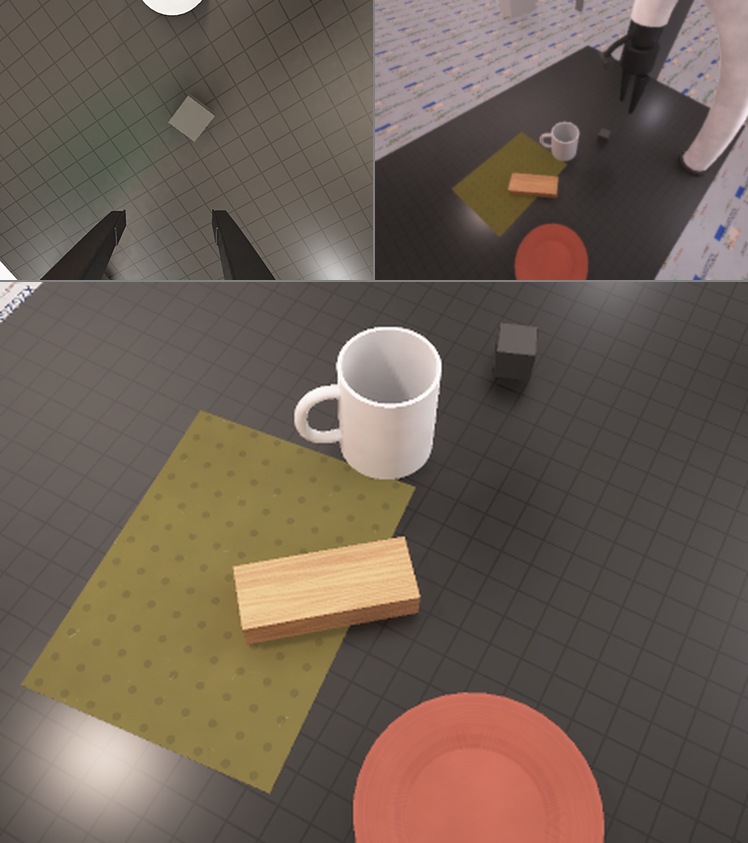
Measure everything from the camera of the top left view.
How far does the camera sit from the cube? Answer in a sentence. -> The camera is separated from the cube by 0.251 metres.
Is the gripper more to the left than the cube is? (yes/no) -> yes
